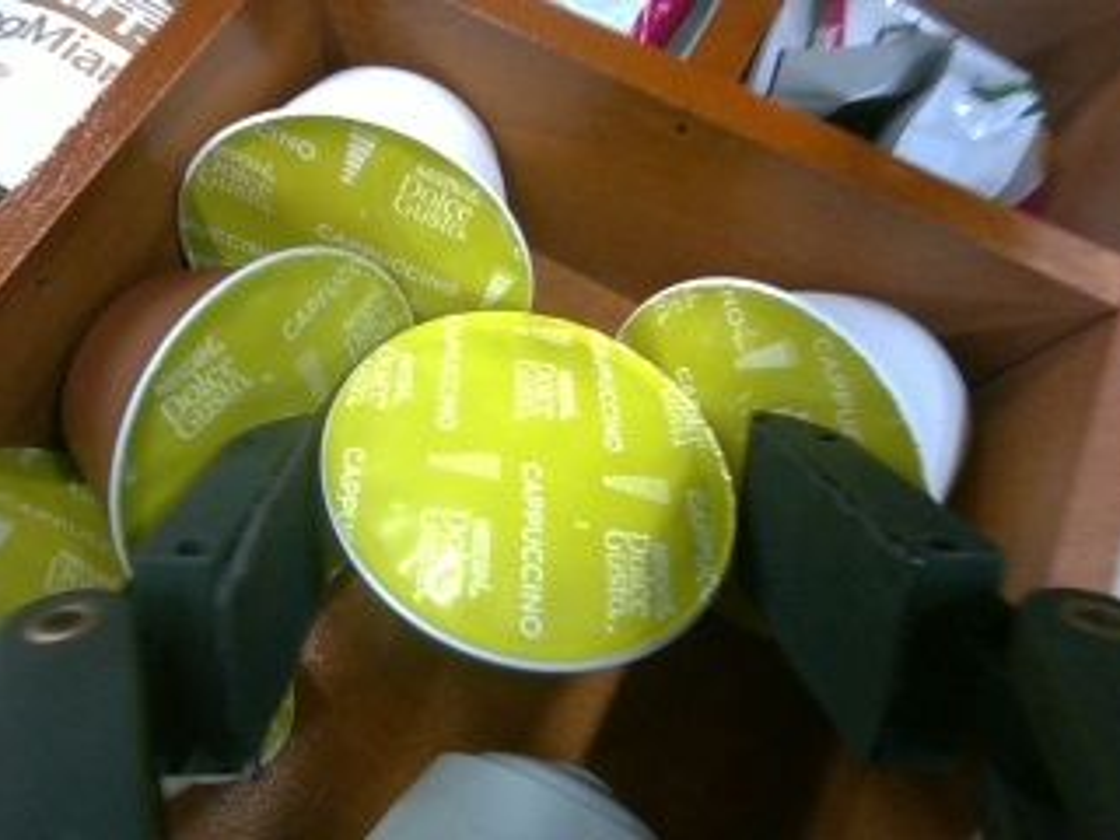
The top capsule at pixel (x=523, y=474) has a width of 4.8 cm.
